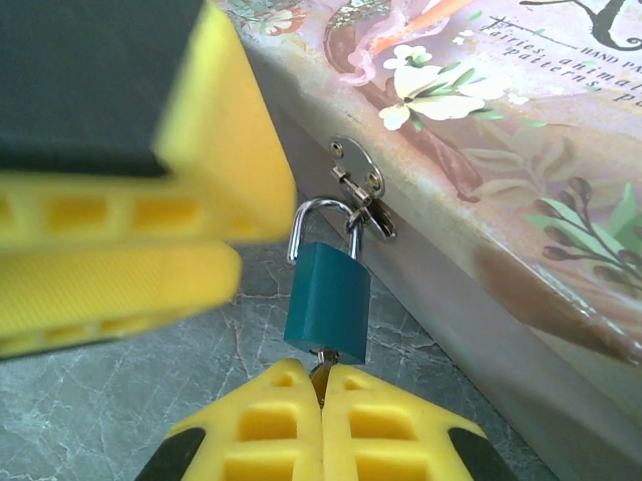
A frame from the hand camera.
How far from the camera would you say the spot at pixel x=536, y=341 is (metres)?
0.083m
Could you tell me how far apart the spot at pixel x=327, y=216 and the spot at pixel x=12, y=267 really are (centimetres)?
12.1cm
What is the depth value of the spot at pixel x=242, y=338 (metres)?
0.162m
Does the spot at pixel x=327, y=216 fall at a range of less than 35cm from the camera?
yep
